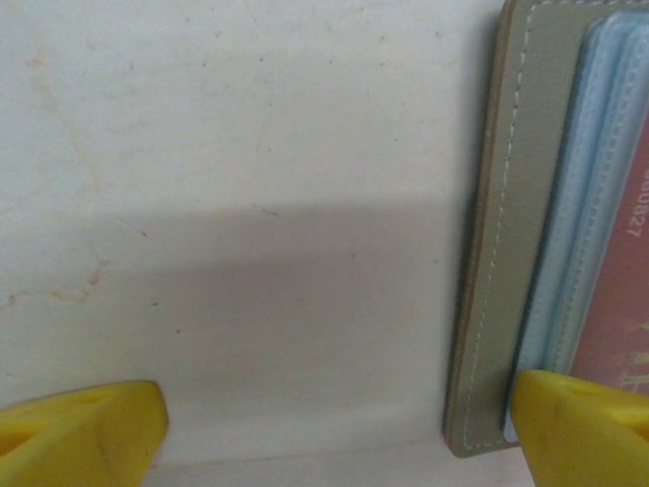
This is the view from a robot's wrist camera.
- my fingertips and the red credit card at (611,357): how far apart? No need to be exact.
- That's about 6 cm.
